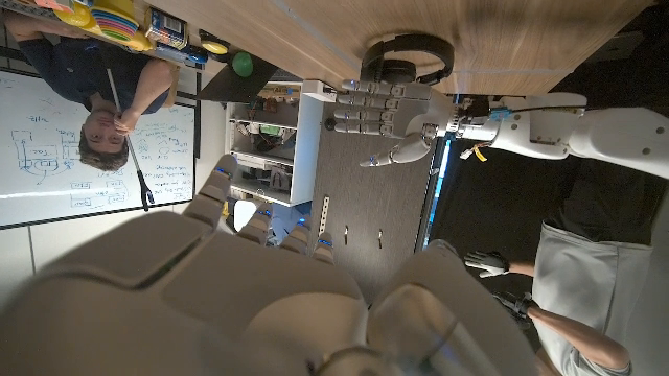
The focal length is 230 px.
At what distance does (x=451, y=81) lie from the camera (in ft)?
1.988

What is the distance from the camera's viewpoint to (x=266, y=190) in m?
2.076

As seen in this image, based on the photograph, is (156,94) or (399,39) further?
(156,94)

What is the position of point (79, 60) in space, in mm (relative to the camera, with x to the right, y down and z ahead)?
(-1130, -559, 1048)

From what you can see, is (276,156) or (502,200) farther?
(276,156)

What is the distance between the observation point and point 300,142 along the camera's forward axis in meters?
1.732

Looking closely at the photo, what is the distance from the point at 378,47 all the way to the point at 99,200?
196.1 centimetres

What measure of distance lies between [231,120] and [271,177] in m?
0.606

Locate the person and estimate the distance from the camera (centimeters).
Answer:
(110, 116), 116.9 centimeters

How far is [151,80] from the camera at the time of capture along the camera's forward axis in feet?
3.453

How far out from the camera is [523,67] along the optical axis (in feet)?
1.536

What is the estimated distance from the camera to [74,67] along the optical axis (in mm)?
1065

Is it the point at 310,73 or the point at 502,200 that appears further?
the point at 502,200

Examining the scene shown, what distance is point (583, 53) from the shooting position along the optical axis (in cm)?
38.5

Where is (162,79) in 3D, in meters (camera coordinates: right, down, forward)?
(-0.777, -0.489, 1.076)

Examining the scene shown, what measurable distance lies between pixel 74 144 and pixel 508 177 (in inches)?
93.90

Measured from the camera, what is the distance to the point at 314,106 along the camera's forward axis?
1.734 m

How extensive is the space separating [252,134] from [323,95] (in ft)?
5.471
